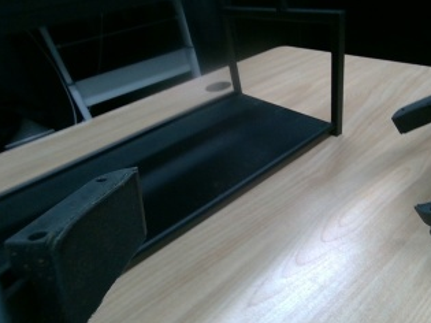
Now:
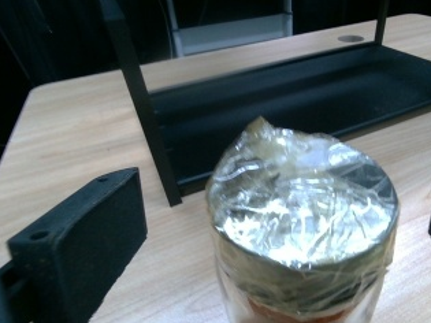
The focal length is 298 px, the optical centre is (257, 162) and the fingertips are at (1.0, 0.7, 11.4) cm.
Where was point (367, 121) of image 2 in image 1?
[203, 206]
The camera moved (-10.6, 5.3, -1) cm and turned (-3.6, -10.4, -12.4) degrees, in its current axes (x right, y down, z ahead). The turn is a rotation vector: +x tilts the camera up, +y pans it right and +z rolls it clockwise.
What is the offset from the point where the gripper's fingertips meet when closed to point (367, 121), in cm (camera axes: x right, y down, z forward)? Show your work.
Match in image 1: (203, 206)
Lens distortion: small
Without the rotation = (203, 206) rotated by (3.6, 10.4, 12.4) degrees = (251, 180)
Disparity in x = 251 - 367 = -116 px
Pixels from centre = 251 - 257 = -6 px
Depth = (focal length * move right - pixels from centre * move ahead) / disparity = (298 * (-10.6) - (-6) * (-1)) / (-116) = (-3158.8 - 6) / (-116) = -3164.8 / (-116) = 27.3 cm
Right of the camera = (x - centre x) * depth / focal length = (367 - 257) * 27.3 / 298 = 10.1 cm
Down from the camera = (y - centre y) * depth / focal length = (121 - 162) * 27.3 / 298 = -3.8 cm
Offset = (right, down, depth) - fingertips = (10.1, -3.8, 27.3) - (1.0, 0.7, 11.4) = (9.1, -4.5, 15.9) cm
Between the fingers? no
